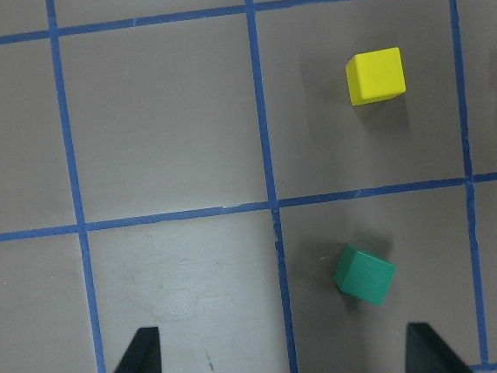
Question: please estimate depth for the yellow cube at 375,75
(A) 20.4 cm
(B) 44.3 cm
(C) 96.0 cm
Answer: B

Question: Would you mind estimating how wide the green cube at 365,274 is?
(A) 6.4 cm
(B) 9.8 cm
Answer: A

